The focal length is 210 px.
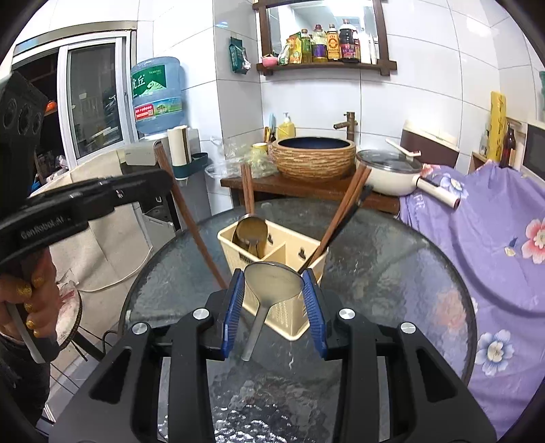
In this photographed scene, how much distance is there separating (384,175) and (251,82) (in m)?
0.889

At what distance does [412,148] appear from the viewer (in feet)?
2.369

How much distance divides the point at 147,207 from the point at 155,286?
2.678ft

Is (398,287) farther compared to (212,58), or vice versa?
(212,58)

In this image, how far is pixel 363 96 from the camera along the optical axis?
35.16 inches

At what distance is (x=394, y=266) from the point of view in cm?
41.0

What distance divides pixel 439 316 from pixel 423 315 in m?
0.039

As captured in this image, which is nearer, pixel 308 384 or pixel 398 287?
pixel 308 384

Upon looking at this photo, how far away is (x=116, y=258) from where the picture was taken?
0.958m

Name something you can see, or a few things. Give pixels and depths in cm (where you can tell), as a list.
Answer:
- round glass table (391, 259)
- water dispenser (156, 92)
- purple flowered cloth (493, 222)
- woven basin (315, 158): 77.0 cm
- white pan (391, 171): 63.3 cm
- brass spoon (252, 229): 31.1 cm

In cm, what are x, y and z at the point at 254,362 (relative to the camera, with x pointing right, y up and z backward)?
(-2.7, -21.6, -26.7)

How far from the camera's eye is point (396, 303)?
32.7 cm

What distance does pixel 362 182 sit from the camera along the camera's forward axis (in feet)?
0.641

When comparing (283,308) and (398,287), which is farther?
(398,287)

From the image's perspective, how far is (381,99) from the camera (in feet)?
2.802

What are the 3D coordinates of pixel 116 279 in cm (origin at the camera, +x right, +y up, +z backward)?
(-92.3, -35.2, -95.8)

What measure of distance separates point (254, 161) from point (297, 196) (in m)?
0.275

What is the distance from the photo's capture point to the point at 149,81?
671 millimetres
